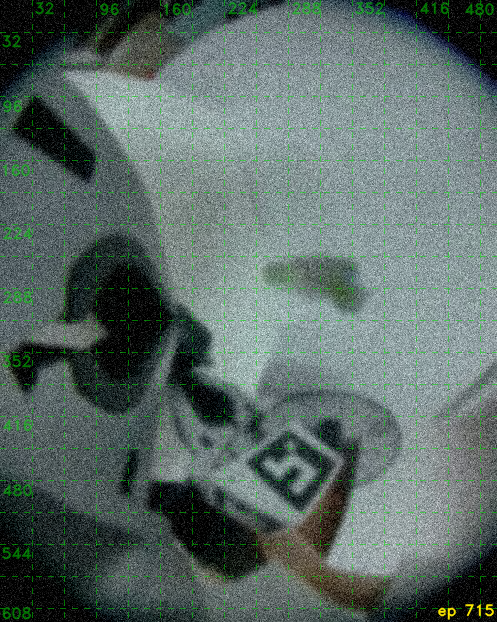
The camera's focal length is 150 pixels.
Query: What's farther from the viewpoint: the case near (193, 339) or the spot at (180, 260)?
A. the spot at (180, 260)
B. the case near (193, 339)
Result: A
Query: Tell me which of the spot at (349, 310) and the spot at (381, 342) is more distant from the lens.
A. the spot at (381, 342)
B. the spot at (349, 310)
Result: A
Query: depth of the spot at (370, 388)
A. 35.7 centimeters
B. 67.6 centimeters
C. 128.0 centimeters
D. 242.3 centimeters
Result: B
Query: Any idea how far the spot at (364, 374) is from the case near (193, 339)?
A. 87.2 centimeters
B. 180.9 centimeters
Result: A
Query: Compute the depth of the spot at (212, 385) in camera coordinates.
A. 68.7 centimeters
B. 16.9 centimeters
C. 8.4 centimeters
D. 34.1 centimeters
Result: B
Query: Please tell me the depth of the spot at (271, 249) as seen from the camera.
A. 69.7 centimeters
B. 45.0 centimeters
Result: B
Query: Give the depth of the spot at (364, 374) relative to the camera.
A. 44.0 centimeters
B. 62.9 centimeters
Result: B
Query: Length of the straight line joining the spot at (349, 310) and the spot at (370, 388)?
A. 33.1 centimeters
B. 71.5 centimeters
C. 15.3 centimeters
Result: B
